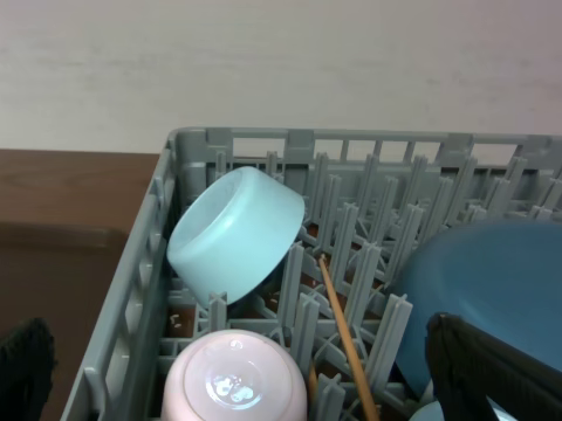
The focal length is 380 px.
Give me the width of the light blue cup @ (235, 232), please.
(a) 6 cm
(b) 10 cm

b

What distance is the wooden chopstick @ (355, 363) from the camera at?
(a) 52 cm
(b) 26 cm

b

